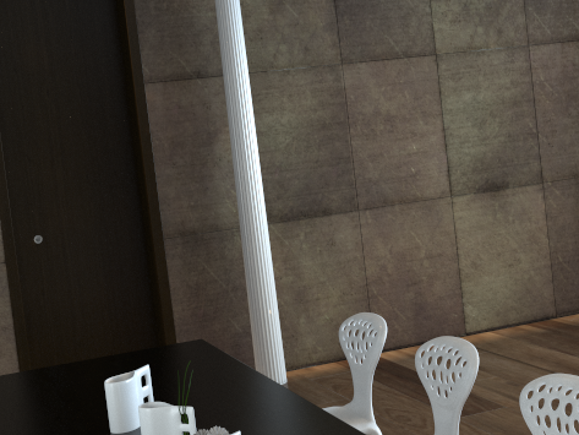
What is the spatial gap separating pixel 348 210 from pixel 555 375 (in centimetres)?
422

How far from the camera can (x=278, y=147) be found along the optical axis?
722cm

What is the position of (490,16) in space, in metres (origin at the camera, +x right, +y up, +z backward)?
(1.43, 1.43, -7.71)

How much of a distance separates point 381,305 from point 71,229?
217 cm

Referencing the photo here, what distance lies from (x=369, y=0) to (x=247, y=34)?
91cm

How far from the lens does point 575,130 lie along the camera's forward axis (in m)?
7.99

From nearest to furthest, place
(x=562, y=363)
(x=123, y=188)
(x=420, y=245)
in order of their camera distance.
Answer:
(x=562, y=363)
(x=123, y=188)
(x=420, y=245)

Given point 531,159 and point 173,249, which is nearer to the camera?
point 173,249

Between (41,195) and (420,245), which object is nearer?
(41,195)

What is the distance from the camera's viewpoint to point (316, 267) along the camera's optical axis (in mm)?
7349

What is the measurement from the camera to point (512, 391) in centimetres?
618

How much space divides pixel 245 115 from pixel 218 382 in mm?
3039

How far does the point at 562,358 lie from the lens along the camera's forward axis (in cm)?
681

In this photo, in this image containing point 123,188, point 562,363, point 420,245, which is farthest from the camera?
point 420,245

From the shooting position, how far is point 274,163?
7.22 metres

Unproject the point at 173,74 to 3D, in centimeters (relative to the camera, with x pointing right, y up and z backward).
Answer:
(-75, 92, -696)

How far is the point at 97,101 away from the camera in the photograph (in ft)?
23.1

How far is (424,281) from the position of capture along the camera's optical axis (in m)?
7.63

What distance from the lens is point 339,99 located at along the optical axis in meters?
7.35

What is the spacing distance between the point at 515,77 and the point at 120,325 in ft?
10.8

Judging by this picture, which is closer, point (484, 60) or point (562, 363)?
point (562, 363)

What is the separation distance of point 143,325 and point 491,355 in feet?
7.50

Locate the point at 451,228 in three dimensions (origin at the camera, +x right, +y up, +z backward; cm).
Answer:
(114, -8, -768)
